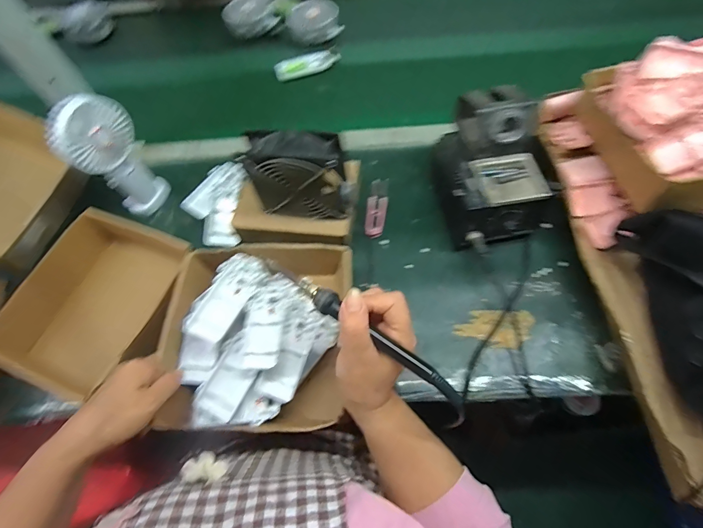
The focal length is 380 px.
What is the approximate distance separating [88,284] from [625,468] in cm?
119.6

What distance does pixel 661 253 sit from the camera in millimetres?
440

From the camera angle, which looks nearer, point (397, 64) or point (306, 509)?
point (306, 509)

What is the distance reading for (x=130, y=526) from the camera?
0.900ft

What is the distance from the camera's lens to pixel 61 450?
33.8 cm

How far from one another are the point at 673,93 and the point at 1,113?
92.9 centimetres

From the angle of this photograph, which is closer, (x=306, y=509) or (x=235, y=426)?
(x=306, y=509)

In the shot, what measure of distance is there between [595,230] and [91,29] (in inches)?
40.41

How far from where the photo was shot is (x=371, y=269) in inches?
21.10

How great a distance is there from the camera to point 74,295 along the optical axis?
0.541 metres

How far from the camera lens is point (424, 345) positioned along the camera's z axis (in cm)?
48.6

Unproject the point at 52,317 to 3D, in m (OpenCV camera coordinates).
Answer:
(-0.415, 0.074, 0.525)

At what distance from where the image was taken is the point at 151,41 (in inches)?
31.70

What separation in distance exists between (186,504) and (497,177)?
1.517 ft

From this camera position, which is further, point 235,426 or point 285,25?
point 285,25

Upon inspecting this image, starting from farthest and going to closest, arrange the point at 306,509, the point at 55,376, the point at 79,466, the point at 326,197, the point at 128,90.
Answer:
1. the point at 128,90
2. the point at 55,376
3. the point at 326,197
4. the point at 79,466
5. the point at 306,509

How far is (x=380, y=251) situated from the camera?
545 millimetres

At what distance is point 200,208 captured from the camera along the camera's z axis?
1.900 ft

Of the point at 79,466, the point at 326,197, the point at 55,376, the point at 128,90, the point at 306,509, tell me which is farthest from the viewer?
the point at 128,90

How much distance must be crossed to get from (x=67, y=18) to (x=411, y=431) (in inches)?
40.31

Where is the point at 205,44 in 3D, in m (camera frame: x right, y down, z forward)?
(-0.297, -0.446, 0.771)

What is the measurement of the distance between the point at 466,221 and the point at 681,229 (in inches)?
9.28

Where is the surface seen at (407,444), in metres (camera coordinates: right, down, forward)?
(0.052, 0.167, 0.350)
